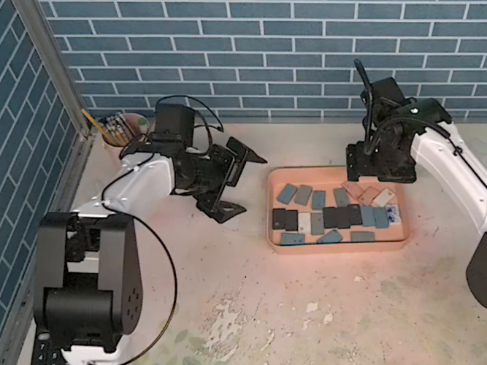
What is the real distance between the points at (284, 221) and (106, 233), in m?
0.529
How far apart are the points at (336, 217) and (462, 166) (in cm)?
38.6
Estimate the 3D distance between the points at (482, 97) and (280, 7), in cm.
50.6
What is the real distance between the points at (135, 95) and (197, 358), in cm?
62.0
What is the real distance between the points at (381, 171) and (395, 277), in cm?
21.9
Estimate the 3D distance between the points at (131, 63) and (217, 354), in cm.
63.3
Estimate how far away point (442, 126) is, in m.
0.750
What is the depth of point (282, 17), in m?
1.063
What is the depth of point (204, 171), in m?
0.858
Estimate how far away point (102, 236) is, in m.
0.542
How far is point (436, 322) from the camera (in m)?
0.932
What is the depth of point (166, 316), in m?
0.939
